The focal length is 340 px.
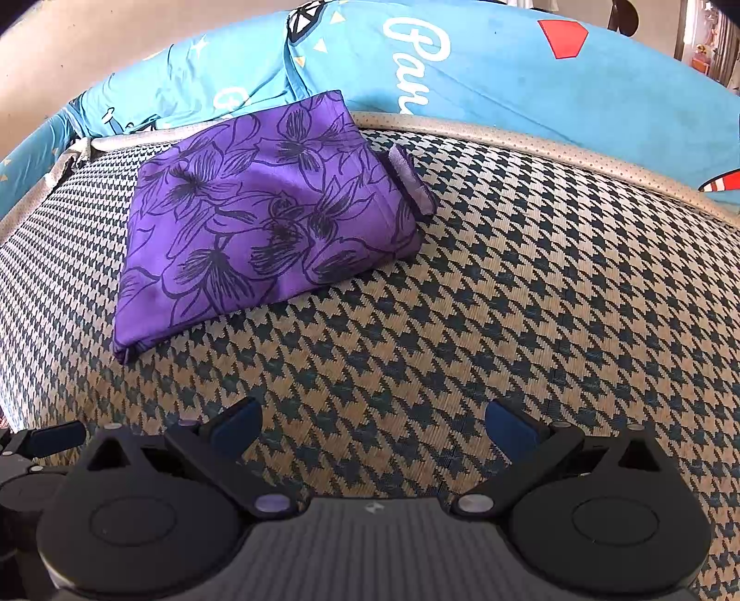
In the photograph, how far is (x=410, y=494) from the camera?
0.161 meters

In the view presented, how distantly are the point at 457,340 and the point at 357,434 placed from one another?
0.277ft

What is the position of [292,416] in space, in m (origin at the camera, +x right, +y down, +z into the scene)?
(-0.048, 0.057, 0.194)

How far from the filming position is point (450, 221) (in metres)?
0.265

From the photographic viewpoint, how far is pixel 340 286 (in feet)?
0.812

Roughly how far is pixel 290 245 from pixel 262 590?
218 mm

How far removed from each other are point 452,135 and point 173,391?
36.9 centimetres

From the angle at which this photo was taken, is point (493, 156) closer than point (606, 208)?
No

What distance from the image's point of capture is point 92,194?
0.422 metres

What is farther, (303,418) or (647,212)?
(647,212)

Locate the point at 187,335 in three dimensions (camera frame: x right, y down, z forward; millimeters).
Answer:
(-143, 12, 237)

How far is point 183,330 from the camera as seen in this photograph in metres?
0.238

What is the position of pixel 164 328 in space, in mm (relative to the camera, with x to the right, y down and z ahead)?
(-147, 6, 212)

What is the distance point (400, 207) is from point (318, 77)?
0.982 ft

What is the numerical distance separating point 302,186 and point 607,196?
11.55 inches

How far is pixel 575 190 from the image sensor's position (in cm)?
27.7

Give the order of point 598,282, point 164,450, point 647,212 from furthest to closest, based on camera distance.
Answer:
point 647,212
point 598,282
point 164,450

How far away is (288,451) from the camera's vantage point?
181 mm

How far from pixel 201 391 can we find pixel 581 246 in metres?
0.306

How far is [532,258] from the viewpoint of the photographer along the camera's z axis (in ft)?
0.779

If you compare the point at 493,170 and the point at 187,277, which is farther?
the point at 493,170

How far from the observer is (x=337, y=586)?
1.45 inches

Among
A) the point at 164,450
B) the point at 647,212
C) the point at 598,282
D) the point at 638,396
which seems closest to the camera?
the point at 164,450
